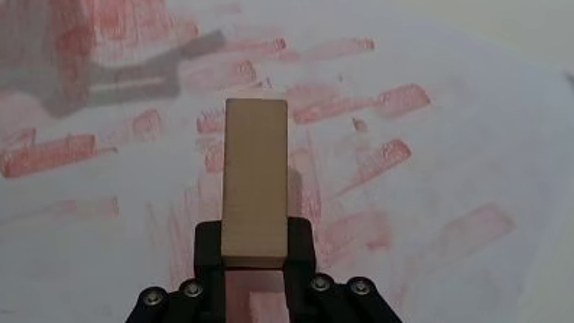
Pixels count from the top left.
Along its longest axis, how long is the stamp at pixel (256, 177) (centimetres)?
That's around 4.9 cm.
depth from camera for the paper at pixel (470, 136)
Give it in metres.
Roughly 0.217 m.
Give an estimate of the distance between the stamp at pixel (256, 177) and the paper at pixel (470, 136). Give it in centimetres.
About 10.0 cm.
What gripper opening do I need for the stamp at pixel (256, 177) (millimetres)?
Somewhere near 19 mm.
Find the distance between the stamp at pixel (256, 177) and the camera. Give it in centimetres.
Depth: 16.4 cm.
